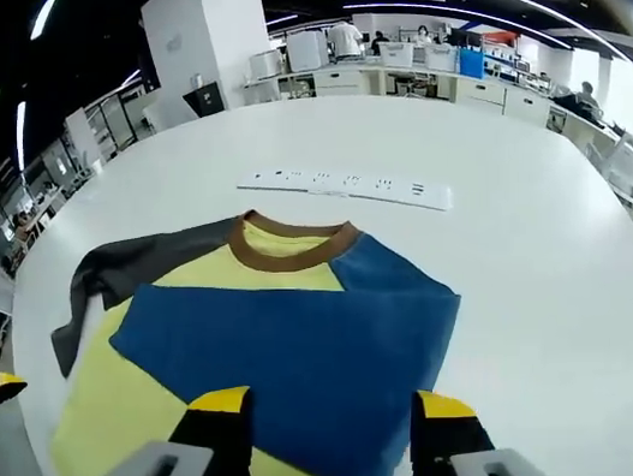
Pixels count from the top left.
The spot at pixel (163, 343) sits 7.2 inches from the camera.
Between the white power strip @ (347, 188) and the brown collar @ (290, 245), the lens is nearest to the brown collar.
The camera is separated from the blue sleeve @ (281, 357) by 6.4 inches.
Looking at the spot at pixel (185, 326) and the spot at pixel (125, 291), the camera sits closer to the spot at pixel (185, 326).
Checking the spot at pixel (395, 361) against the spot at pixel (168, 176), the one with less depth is the spot at pixel (395, 361).
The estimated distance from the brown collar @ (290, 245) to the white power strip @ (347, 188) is 4.6 inches.
